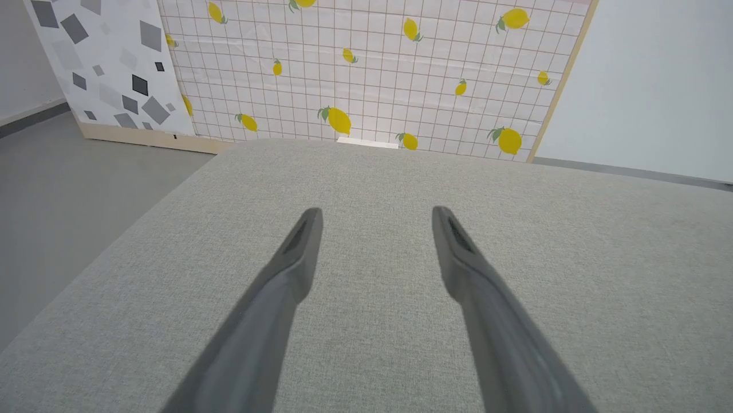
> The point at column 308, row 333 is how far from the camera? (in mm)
212
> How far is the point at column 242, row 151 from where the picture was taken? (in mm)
472
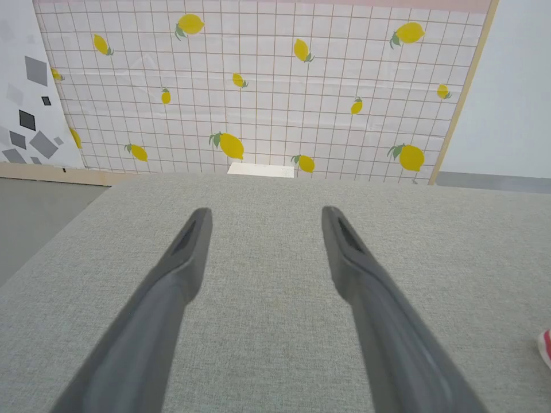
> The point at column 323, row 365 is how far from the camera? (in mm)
203
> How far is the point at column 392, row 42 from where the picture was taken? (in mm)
753
